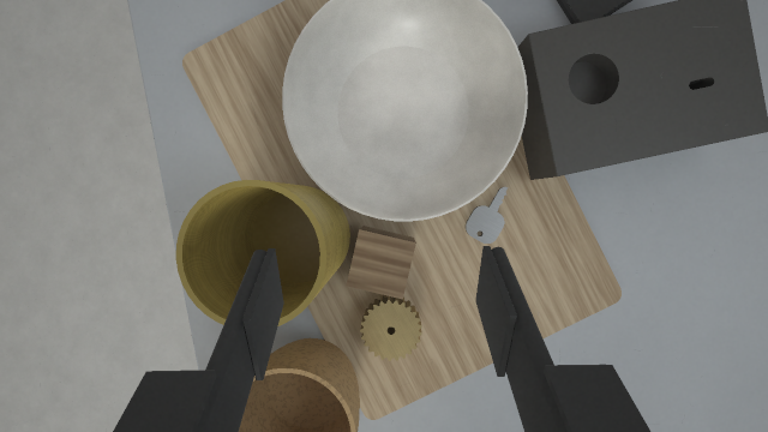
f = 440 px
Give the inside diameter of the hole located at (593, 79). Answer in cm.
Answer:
2.9
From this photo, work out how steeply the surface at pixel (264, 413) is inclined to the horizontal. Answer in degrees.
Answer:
81
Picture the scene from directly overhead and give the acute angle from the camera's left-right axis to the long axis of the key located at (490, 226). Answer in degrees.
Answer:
61
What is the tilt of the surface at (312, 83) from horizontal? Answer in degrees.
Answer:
49
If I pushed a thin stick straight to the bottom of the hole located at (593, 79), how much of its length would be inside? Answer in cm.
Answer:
1.5
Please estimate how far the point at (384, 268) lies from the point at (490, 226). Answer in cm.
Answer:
8.4
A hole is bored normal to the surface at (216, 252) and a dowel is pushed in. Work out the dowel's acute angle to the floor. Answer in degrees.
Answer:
0
